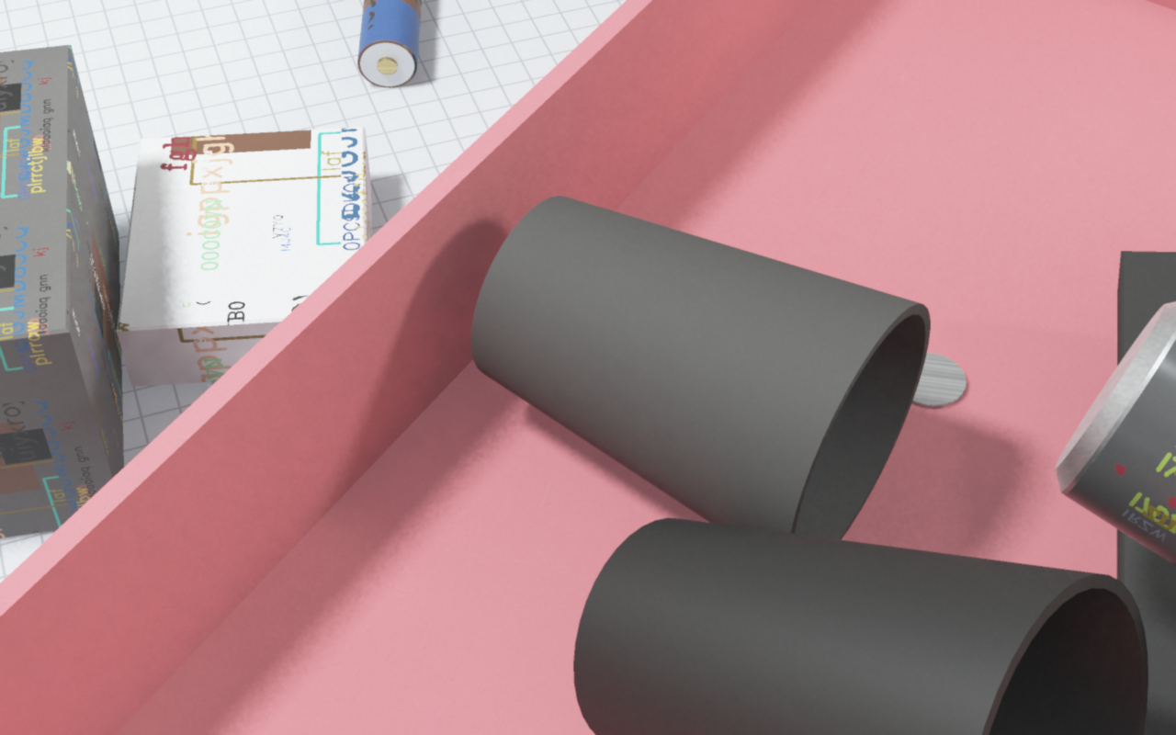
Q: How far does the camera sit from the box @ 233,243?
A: ~21.7 inches.
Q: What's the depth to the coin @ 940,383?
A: ~21.3 inches.
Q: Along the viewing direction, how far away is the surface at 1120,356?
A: ~20.0 inches.
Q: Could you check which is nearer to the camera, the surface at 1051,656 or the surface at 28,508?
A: The surface at 1051,656.
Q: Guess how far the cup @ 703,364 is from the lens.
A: ~17.9 inches.
